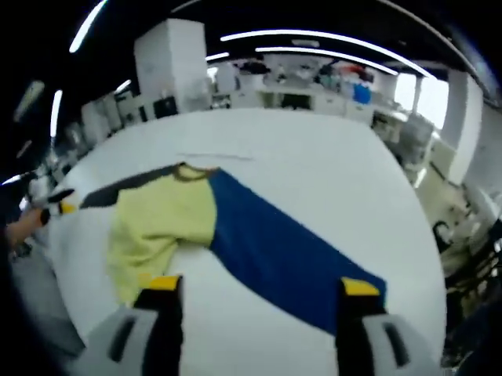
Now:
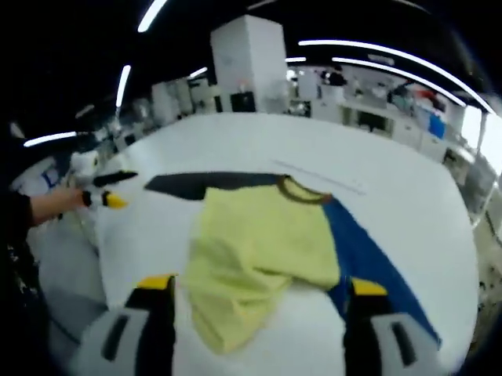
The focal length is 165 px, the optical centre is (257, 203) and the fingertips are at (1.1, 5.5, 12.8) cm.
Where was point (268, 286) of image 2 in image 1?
[153, 250]
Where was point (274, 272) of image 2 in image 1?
[161, 239]
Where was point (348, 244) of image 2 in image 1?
[232, 204]
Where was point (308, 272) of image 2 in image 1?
[188, 233]
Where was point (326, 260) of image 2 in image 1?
[206, 221]
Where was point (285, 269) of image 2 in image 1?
[169, 234]
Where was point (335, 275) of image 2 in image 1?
[210, 230]
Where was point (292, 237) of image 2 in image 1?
[179, 210]
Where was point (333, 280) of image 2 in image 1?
[209, 235]
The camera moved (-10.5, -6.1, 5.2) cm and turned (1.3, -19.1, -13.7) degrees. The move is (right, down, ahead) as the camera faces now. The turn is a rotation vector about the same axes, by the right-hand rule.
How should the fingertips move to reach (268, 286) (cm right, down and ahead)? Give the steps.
In image 1: (153, 250)
Lens distortion: too large to triangulate
Depth ≈ 19.6 cm
Right of the camera ≈ 1.5 cm
Down from the camera ≈ 10.7 cm
Offset = (right, down, depth) − fingertips = (1.5, 10.7, 19.6) − (1.1, 5.5, 12.8) = (0.4, 5.2, 6.8) cm
Is that point where the fingertips would close? no
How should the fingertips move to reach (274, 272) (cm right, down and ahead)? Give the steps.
In image 1: (161, 239)
Lens distortion: too large to triangulate
Depth ≈ 21.3 cm
Right of the camera ≈ 2.4 cm
Down from the camera ≈ 9.5 cm
Offset = (right, down, depth) − fingertips = (2.4, 9.5, 21.3) − (1.1, 5.5, 12.8) = (1.3, 4.0, 8.5) cm
Is that point where the fingertips would close? no
